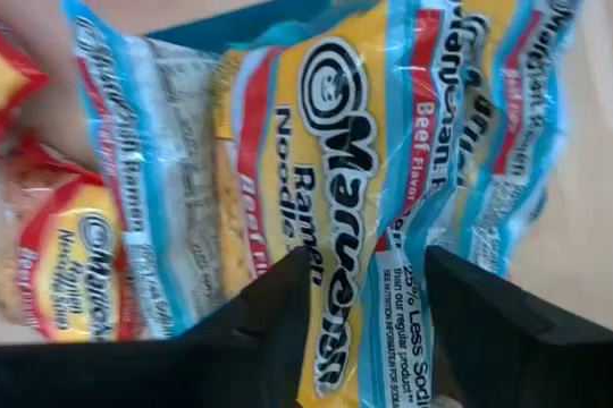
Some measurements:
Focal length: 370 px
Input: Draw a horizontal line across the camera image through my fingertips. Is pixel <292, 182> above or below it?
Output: Above
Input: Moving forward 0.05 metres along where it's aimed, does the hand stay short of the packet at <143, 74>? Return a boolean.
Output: False
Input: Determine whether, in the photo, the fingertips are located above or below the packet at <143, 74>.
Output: Below
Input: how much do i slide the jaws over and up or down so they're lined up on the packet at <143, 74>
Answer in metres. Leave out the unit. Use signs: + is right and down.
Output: (-0.077, -0.053)
